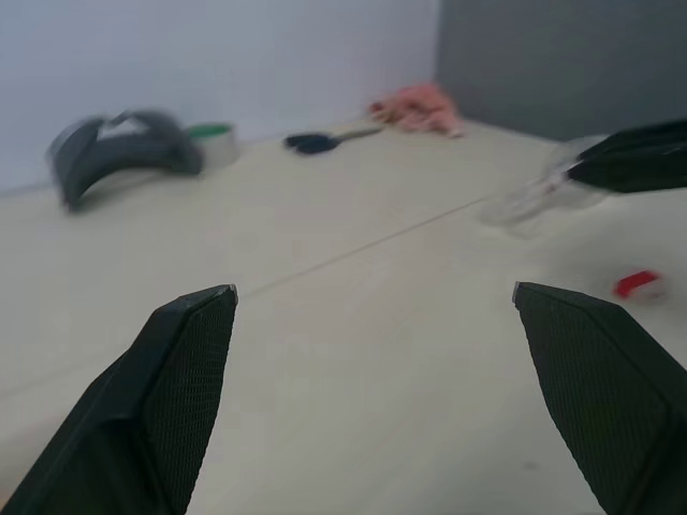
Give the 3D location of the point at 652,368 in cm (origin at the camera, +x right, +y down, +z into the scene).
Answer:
(4.6, 1.7, 6.4)

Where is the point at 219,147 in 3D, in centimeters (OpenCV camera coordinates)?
(-17.8, -15.8, 59.1)

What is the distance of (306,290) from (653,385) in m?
0.304

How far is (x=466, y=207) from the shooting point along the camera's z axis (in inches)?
18.53

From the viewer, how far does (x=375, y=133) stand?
0.754m

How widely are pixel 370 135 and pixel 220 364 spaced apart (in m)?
0.697

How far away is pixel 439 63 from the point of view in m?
0.884

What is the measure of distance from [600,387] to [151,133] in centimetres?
56.2

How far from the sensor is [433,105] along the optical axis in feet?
2.428

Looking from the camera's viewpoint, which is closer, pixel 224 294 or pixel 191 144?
pixel 224 294

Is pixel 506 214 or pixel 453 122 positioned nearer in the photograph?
pixel 506 214

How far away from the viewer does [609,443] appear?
6.9cm

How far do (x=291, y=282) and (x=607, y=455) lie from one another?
0.308 m

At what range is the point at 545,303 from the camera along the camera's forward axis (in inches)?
3.64

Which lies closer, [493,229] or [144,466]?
[144,466]

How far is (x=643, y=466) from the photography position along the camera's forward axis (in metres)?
0.062

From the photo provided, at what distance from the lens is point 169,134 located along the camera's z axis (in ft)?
1.719
